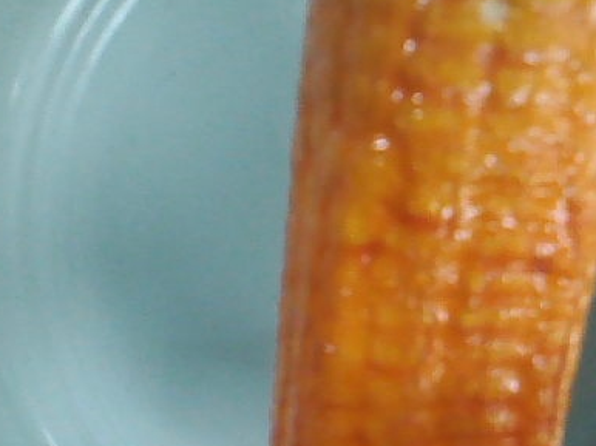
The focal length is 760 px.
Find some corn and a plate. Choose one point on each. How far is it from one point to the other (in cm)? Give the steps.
Corn: pixel (451, 176), depth ≈ 7.8 cm
Plate: pixel (104, 179), depth ≈ 17.9 cm
Offset across the image ≈ 7.3 cm
Depth offset = 17.9 - 7.8 = 10.1 cm
Total distance = √(offset across the image² + depth offset²) = √(7.3² + 10.1²) = 12.5 cm
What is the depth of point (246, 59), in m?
0.169
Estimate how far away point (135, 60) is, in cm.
17.3
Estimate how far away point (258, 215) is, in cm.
17.3
